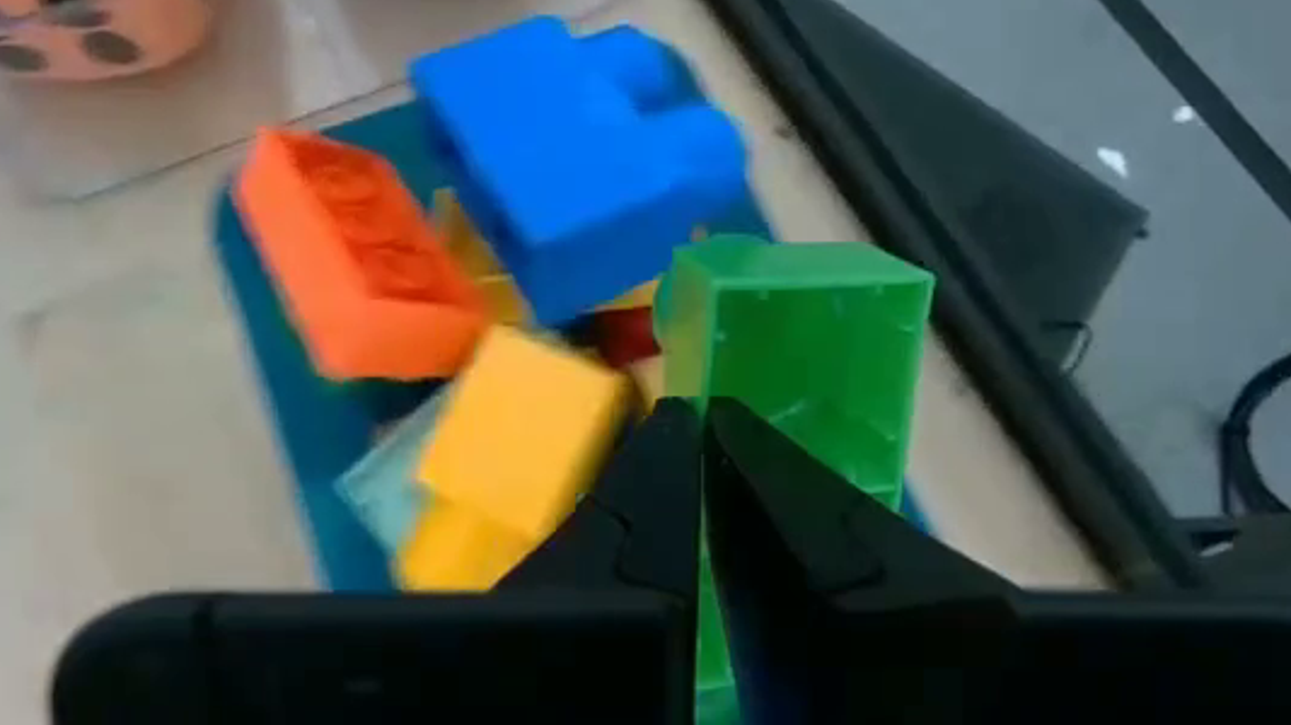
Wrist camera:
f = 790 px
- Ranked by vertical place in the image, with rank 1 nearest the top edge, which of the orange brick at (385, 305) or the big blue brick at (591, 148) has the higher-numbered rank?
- The orange brick.
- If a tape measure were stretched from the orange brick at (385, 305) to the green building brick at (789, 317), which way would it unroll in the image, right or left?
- Right.
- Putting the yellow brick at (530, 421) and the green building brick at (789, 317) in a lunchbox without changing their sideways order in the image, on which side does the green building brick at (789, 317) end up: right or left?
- Right.
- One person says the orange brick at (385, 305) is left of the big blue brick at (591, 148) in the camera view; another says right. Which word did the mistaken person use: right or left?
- Right.
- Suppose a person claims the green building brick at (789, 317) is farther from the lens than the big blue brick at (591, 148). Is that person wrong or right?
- Wrong.
